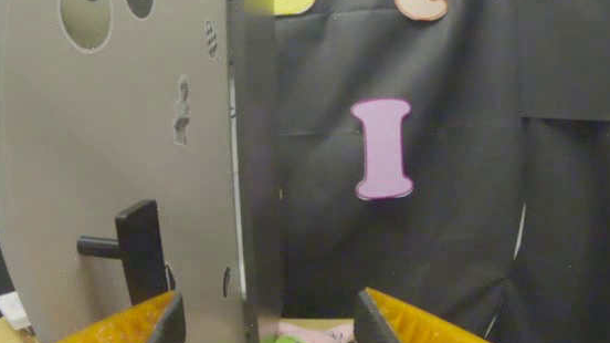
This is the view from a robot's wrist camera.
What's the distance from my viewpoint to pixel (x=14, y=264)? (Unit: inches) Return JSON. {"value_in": 4.2}
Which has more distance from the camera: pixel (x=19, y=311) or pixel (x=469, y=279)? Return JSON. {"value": "pixel (x=469, y=279)"}
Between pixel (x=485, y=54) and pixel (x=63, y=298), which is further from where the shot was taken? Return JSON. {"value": "pixel (x=485, y=54)"}
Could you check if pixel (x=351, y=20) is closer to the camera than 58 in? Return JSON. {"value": true}
